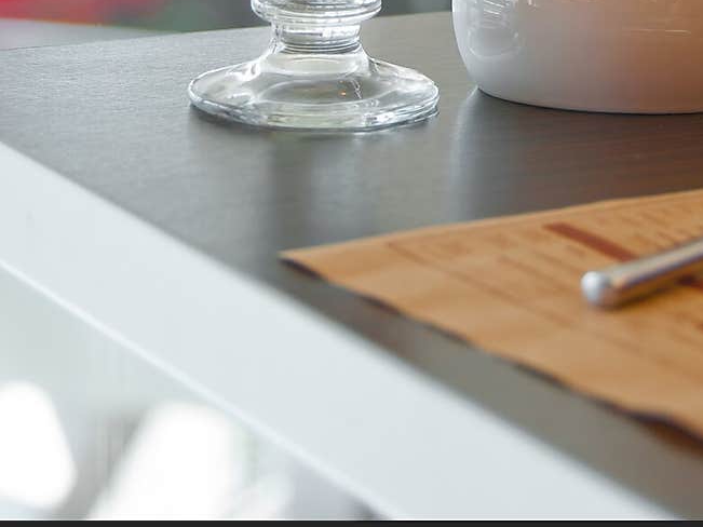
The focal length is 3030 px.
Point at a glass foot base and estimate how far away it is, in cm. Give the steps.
Position in the image: (316, 93)
Endpoints: (189, 93), (437, 96)
Apparent size = √((437 - 189)² + (96 - 93)²) = 248 px
Real size ≈ 6.6 cm
Depth = focal length · real size / apparent size = 3030 · 6.6 / 248 = 80.6 cm
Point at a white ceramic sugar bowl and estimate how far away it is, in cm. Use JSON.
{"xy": [623, 9], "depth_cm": 80.0}
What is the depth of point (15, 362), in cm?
92.3
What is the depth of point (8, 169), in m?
0.754
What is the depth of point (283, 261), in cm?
67.5
